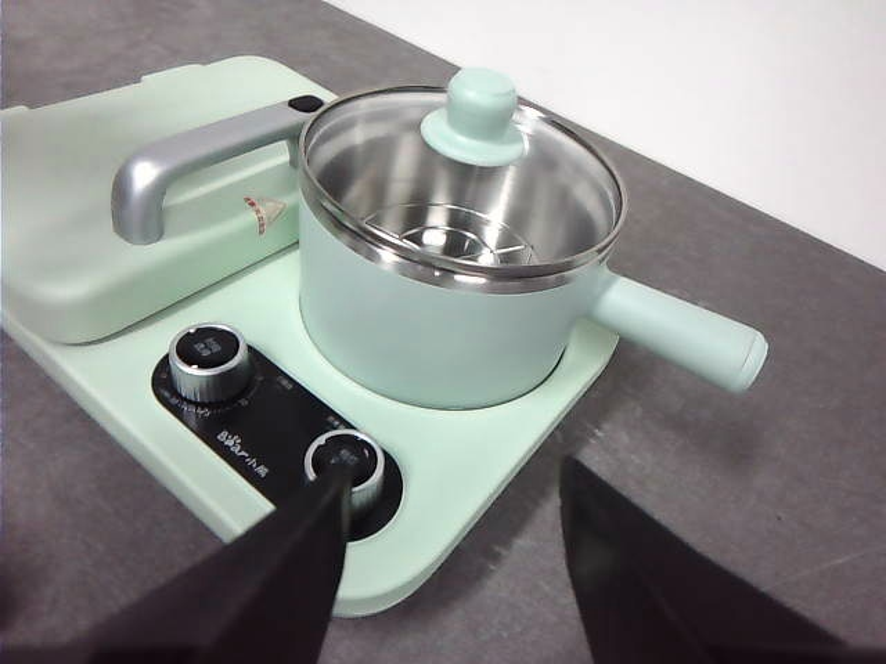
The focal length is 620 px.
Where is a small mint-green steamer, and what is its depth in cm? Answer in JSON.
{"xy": [463, 220], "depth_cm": 36.2}
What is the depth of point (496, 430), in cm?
30.5
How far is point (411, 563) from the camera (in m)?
0.251
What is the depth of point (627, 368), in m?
0.432
